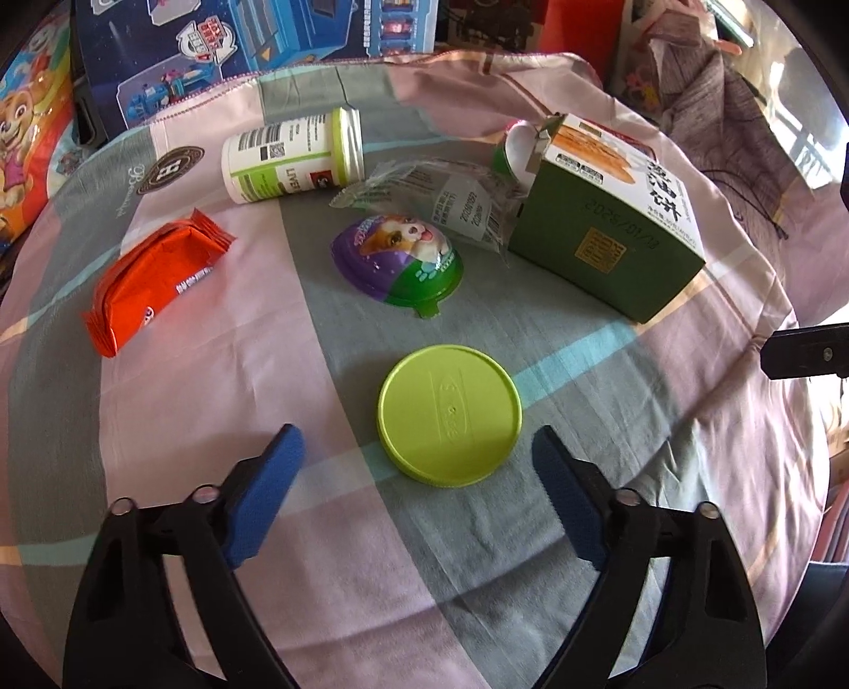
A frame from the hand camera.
Q1. Planning a pinch grasp on the lime-green round lid located at (449, 407): how wide is it?
A1. 55 millimeters

Q2. What's the depth to the lime-green round lid located at (449, 407)?
A2. 120 millimeters

Q3. Along the viewing direction, how far away is the orange snack wrapper located at (184, 249)?
A3. 130 millimeters

